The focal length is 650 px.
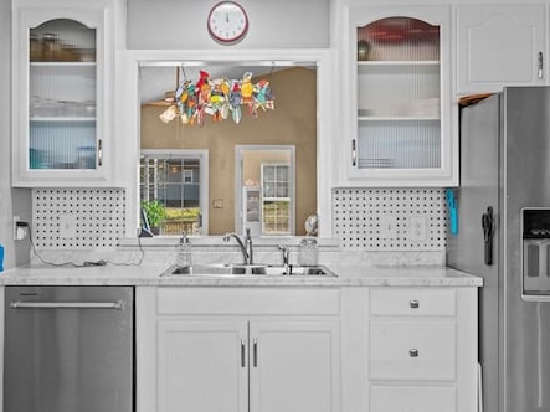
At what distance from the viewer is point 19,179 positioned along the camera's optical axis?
10.2ft

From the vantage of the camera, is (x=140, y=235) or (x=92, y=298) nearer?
(x=92, y=298)

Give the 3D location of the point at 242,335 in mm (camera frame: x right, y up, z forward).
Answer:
(-142, -567, 2845)

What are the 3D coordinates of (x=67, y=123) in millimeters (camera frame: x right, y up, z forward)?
(-1025, 408, 3164)

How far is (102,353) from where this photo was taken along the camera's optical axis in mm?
2787

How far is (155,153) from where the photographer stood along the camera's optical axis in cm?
344

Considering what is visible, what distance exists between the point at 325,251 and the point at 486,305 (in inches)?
35.8

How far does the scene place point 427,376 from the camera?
288 cm

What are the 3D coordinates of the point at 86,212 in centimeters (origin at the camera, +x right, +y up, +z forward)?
(-101, -4, 343)

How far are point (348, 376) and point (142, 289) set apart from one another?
3.21ft

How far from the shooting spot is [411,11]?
319cm

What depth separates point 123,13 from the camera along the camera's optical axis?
336cm

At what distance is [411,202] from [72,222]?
180 centimetres

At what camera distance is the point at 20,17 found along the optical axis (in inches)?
122

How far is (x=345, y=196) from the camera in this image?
3481mm

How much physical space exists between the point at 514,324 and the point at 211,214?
1.55 m

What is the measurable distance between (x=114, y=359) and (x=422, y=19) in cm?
214

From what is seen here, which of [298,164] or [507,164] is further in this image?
[298,164]

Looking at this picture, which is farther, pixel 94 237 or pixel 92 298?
pixel 94 237

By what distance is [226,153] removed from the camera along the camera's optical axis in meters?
3.39

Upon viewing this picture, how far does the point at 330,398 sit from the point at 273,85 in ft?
5.29
